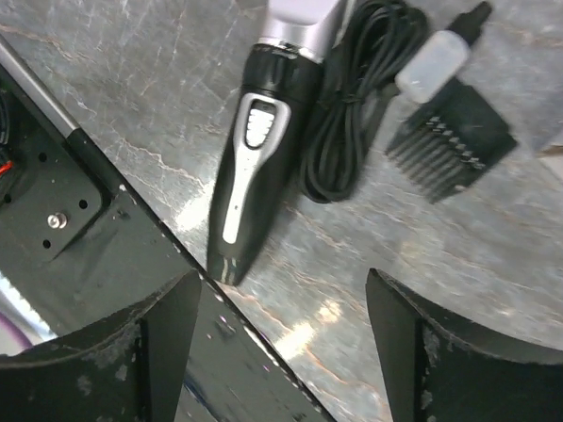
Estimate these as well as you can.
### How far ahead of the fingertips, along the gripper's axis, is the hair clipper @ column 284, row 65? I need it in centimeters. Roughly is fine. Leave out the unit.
9

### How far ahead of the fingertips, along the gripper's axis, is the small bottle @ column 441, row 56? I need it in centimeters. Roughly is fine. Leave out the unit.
10

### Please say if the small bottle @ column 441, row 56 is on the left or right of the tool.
right

